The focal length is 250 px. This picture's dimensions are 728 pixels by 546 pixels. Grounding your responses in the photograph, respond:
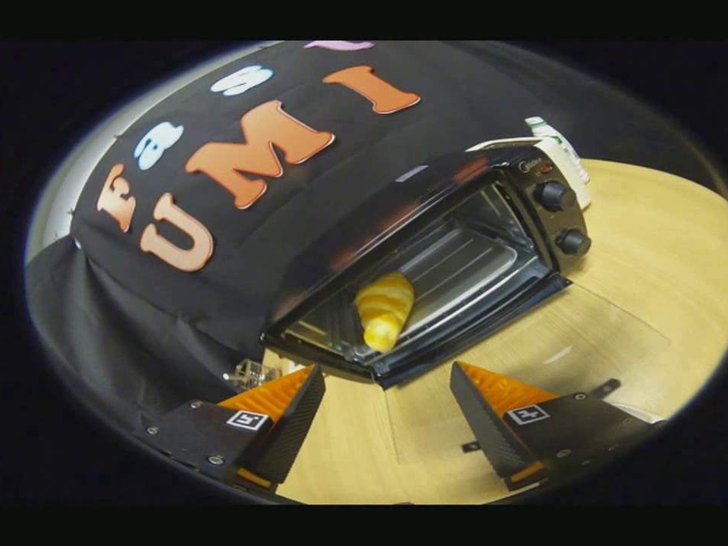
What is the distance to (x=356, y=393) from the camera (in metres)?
0.343

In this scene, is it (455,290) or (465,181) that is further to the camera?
(455,290)

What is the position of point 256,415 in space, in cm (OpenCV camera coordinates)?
(-4.5, 6.5, 7.8)

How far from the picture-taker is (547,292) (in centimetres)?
20.4

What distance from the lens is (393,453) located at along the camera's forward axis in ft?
0.691

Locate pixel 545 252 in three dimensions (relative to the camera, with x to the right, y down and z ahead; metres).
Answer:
(0.172, -0.024, 0.191)

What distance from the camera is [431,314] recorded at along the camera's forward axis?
261mm

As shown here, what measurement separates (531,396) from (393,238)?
16.1 centimetres

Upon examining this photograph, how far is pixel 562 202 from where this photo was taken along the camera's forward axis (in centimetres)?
14.8

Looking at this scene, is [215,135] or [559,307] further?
[215,135]

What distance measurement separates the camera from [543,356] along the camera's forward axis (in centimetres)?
18.4

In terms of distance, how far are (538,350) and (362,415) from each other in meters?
0.253

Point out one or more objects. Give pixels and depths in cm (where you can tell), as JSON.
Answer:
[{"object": "black toaster oven", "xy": [424, 227]}, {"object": "yellow croissant", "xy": [384, 309], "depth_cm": 28.2}, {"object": "wooden table", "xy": [651, 250]}, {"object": "white bottle", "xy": [564, 152], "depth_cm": 21.8}]

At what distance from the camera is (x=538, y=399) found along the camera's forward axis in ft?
0.261

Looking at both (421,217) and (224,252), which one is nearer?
(421,217)

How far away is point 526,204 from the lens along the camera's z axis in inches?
6.64

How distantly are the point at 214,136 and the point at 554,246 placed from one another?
850mm

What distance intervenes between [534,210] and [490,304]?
0.125m
